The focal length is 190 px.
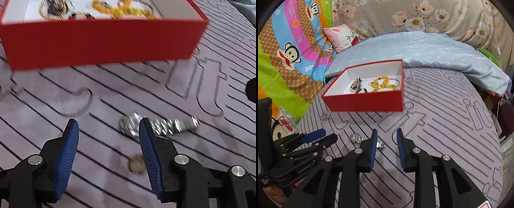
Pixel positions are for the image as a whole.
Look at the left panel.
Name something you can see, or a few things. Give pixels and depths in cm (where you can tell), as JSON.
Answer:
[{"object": "small ring", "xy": [135, 164]}, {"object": "red box", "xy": [101, 38], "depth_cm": 17.9}, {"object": "silver watch", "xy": [157, 126]}]

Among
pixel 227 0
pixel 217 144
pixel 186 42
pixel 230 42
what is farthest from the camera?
pixel 227 0

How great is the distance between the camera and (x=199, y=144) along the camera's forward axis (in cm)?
19.3

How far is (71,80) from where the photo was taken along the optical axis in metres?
0.20

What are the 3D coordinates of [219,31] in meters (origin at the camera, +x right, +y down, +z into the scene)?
(0.173, -0.126, 0.312)

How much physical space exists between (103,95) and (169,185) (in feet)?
0.45

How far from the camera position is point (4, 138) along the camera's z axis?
15.0 centimetres

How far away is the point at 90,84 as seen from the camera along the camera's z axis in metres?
0.20

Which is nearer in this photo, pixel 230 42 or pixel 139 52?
pixel 139 52

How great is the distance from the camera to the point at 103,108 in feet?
0.63

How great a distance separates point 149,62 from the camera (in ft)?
0.77

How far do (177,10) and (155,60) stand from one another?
0.09 metres

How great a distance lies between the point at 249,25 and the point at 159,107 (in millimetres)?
367

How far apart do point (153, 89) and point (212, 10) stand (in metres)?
0.28

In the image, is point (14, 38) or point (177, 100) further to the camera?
point (177, 100)

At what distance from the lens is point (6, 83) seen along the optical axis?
177mm

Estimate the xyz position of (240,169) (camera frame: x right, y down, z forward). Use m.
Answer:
(0.051, 0.031, 0.074)

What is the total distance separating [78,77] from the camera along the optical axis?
20.2 cm
